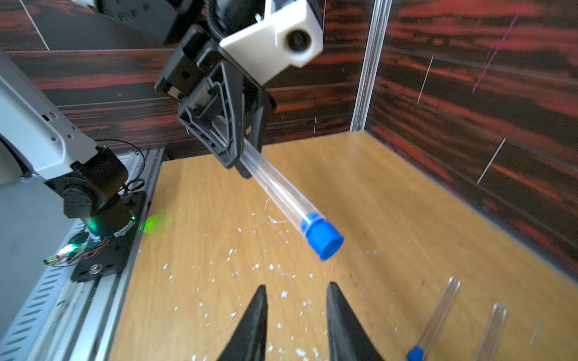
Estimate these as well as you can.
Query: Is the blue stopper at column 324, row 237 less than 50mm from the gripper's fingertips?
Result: yes
